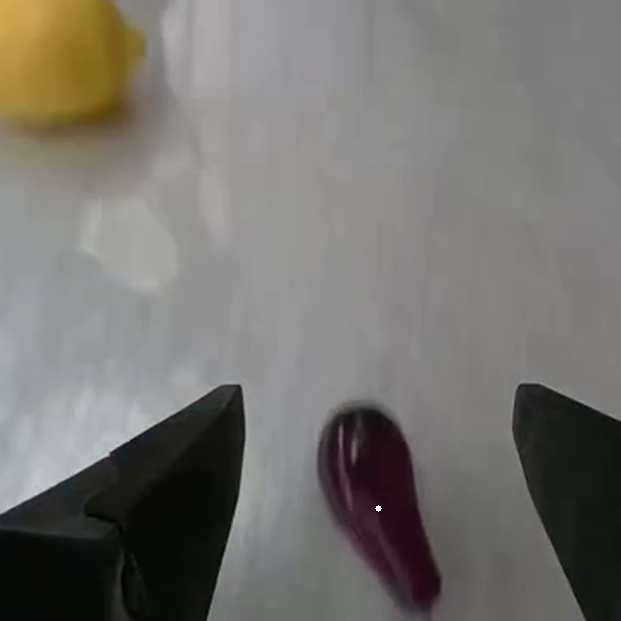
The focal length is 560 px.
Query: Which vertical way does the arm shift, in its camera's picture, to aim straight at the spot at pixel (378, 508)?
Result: Down
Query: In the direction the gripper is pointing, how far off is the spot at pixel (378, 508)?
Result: 0.02 meters
